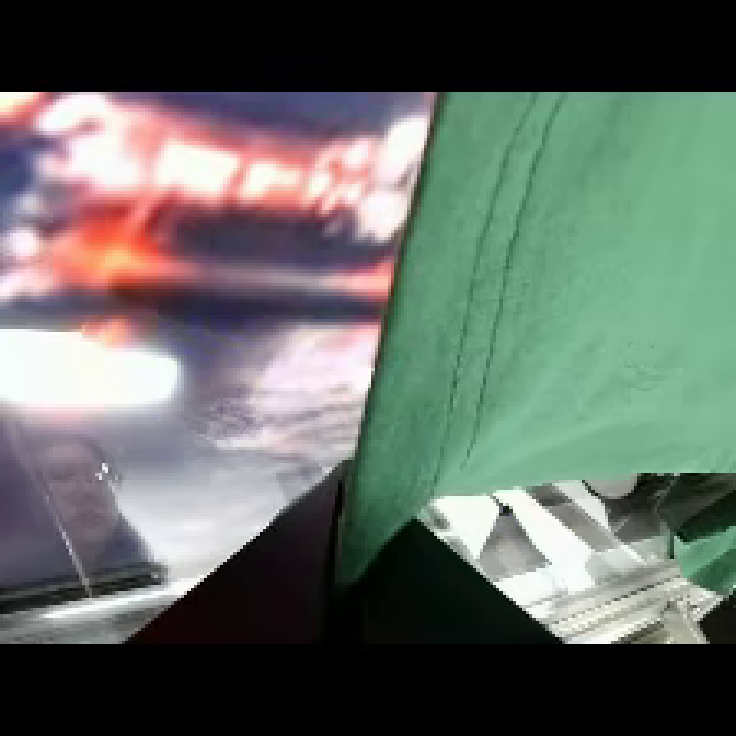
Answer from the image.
Estimate the camera's range to point 244,359. Use cm. Answer in a sentence. Point 244,359 sits about 20.6 cm away.
Compare the depth of point 80,211 and point 313,231. Which is farther? Tell me briefly. Point 313,231.
how about point 50,418, is it farther than 9 cm from the camera
(Y/N) Y.
How far away does point 50,563 sit from the point where this was shot? Use cm. Tell me briefly. 23.2 cm or so.
Give the depth of point 310,257 relative to the camera. Use cm. Answer in a sentence. That's 19.0 cm.
For this image, determine the depth of point 50,481. Use cm. Answer in a sentence. Point 50,481 sits about 20.5 cm away.
